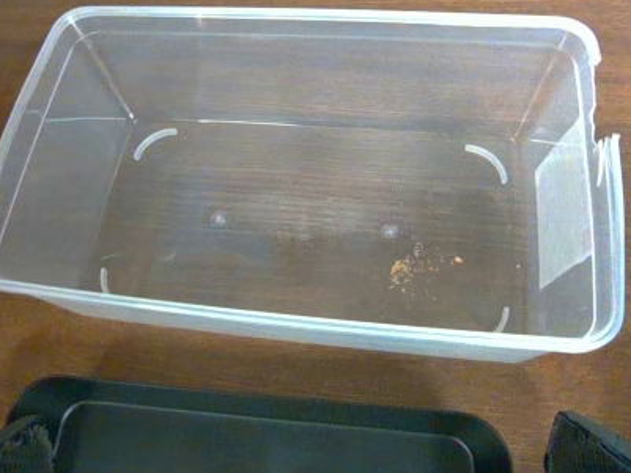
How does the arm need to move the fingertips, in the gripper frame, to reach the shallow black tray at pixel x=188, y=465? I need it in m. Answer in a sentence.
Answer:
The arm brings its fingertips to the shallow black tray at pixel x=188, y=465 by translating the gripper 0.069 meters to the left, 0.169 meters down and 0.146 meters forward.
